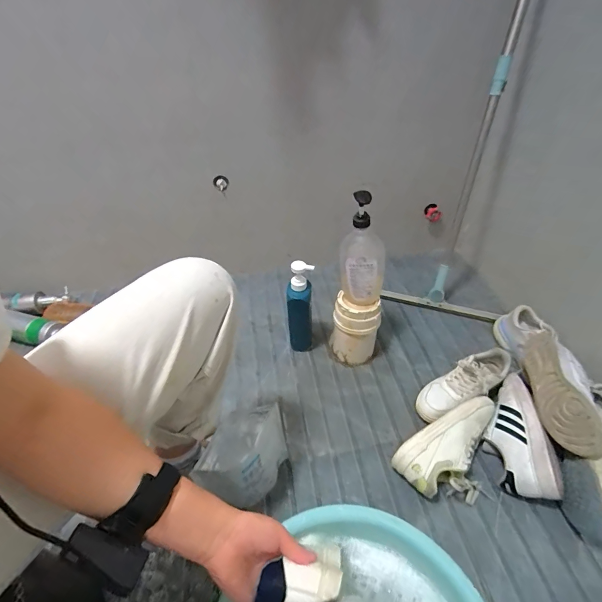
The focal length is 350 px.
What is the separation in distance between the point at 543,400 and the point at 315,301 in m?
0.612

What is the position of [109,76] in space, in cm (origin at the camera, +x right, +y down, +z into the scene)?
(-46.1, -54.2, 84.0)

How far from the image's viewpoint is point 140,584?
23.45 inches

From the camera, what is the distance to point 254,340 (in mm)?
953

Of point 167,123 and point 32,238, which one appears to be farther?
point 32,238

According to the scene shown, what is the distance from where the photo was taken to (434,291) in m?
1.006

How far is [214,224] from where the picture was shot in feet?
3.376

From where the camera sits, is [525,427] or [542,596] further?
[525,427]

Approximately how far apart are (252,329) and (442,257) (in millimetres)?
707

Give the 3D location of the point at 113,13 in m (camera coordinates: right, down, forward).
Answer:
(-0.399, -0.612, 0.742)

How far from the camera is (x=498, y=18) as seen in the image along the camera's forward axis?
48.8 centimetres

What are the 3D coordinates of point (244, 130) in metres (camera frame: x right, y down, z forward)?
(-0.136, -0.412, 0.843)

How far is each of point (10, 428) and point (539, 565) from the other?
795 mm

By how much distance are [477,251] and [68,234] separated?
1265mm

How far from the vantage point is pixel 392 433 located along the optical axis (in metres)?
0.762

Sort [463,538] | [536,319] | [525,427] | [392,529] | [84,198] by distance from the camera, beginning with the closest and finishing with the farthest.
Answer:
[392,529] → [463,538] → [525,427] → [536,319] → [84,198]

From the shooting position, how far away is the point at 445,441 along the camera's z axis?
26.20 inches

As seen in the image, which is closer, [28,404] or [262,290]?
[28,404]

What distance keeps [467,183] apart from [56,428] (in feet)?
3.621

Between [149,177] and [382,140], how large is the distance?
685 millimetres

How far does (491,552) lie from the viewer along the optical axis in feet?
1.989

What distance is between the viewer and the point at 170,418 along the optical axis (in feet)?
1.737

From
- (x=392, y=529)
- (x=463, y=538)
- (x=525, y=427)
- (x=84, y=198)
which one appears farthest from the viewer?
(x=84, y=198)
